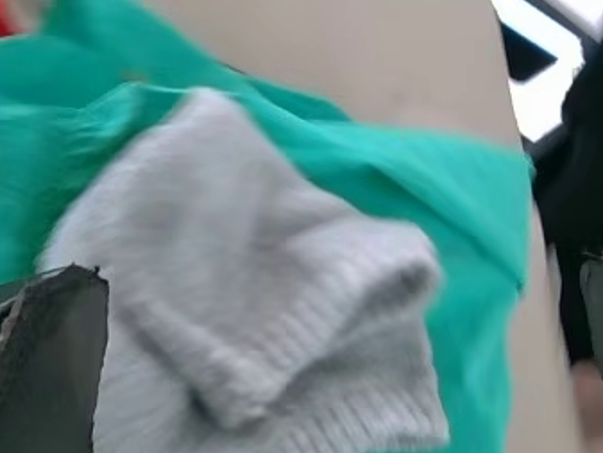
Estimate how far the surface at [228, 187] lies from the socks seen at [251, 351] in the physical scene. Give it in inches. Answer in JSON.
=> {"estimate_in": 1.5}
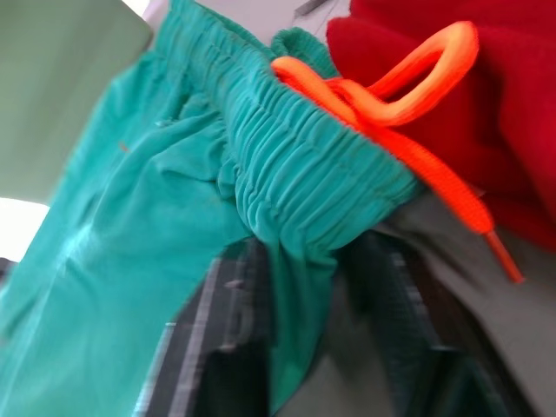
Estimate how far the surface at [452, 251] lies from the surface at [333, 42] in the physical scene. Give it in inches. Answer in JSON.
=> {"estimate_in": 2.7}
